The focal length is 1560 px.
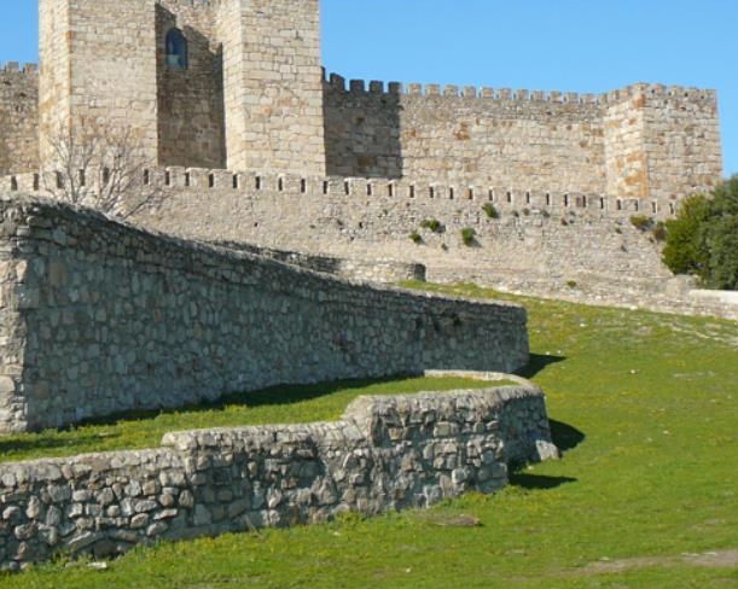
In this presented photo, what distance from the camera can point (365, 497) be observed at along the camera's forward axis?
14.4m

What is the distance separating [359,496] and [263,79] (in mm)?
35961

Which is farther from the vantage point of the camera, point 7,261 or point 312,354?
point 312,354

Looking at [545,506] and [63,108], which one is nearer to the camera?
[545,506]

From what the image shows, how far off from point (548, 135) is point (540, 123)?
558mm

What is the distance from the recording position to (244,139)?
48.5 metres

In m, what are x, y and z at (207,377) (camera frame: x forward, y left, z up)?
(18.88, 1.96, -1.00)

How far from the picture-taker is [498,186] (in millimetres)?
56935

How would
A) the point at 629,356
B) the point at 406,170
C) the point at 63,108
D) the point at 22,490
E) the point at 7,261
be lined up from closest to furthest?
1. the point at 22,490
2. the point at 7,261
3. the point at 629,356
4. the point at 63,108
5. the point at 406,170

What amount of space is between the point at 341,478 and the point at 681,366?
1277cm

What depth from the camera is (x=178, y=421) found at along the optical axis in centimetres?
1604

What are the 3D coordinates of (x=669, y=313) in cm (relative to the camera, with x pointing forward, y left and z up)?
(3533, -676, -42)

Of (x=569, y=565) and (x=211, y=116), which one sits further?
(x=211, y=116)

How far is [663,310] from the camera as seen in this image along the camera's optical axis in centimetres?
3623

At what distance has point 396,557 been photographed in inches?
491

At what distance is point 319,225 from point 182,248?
24.7m

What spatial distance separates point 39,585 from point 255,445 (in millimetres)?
2989

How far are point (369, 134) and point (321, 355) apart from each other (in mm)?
34279

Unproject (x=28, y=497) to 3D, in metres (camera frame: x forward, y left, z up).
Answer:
(11.38, 2.48, -1.48)

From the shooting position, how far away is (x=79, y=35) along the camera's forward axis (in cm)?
4663

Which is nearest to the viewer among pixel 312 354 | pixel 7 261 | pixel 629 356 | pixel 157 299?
pixel 7 261

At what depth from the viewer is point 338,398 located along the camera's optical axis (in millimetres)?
18890

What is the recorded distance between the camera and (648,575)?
36.3 feet
